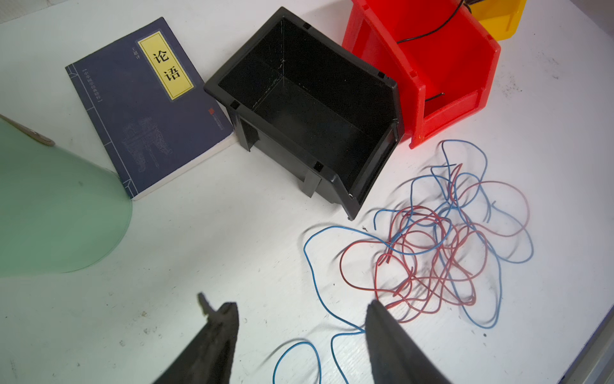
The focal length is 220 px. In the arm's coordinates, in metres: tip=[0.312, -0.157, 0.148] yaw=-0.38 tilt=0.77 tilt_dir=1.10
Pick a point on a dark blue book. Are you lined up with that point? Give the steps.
Dark blue book: at (163, 125)
Where the gripper would land, going straight down: (291, 281)
Error right in the image ≈ -0.150 m
Error up in the image ≈ 0.158 m
Image right, in the arm's axes = (cos(yaw), sin(yaw)) = (cos(-0.38), sin(-0.38)) = (0.929, -0.371)
Image up, in the arm's axes = (-sin(yaw), cos(yaw)) = (0.371, 0.929)
Move = error right * image right + error up * image up = -0.150 * (0.929, -0.371) + 0.158 * (0.371, 0.929) = (-0.081, 0.202) m
New position = tip + move = (0.312, -0.157) + (-0.081, 0.202) = (0.231, 0.045) m
Distance to move = sqrt((-0.081)^2 + 0.202^2) = 0.218 m
Lined up (within 0.02 m)? 0.218 >= 0.02, so no
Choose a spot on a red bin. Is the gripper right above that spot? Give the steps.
Red bin: at (446, 63)
Where the gripper would land, going straight down: (291, 281)
Error right in the image ≈ 0.200 m
Error up in the image ≈ 0.253 m
Image right, in the arm's axes = (cos(yaw), sin(yaw)) = (cos(-0.38), sin(-0.38)) = (0.929, -0.371)
Image up, in the arm's axes = (-sin(yaw), cos(yaw)) = (0.371, 0.929)
Move = error right * image right + error up * image up = 0.200 * (0.929, -0.371) + 0.253 * (0.371, 0.929) = (0.280, 0.161) m
New position = tip + move = (0.312, -0.157) + (0.280, 0.161) = (0.592, 0.004) m
Distance to move = sqrt(0.280^2 + 0.161^2) = 0.323 m
Lined up (within 0.02 m)? 0.323 >= 0.02, so no
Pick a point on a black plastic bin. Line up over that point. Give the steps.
Black plastic bin: at (312, 104)
Where the gripper would land, going straight down: (291, 281)
Error right in the image ≈ 0.023 m
Error up in the image ≈ 0.201 m
Image right, in the arm's axes = (cos(yaw), sin(yaw)) = (cos(-0.38), sin(-0.38)) = (0.929, -0.371)
Image up, in the arm's axes = (-sin(yaw), cos(yaw)) = (0.371, 0.929)
Move = error right * image right + error up * image up = 0.023 * (0.929, -0.371) + 0.201 * (0.371, 0.929) = (0.096, 0.178) m
New position = tip + move = (0.312, -0.157) + (0.096, 0.178) = (0.408, 0.021) m
Distance to move = sqrt(0.096^2 + 0.178^2) = 0.202 m
Lined up before moving (within 0.02 m)? 0.202 >= 0.02, so no
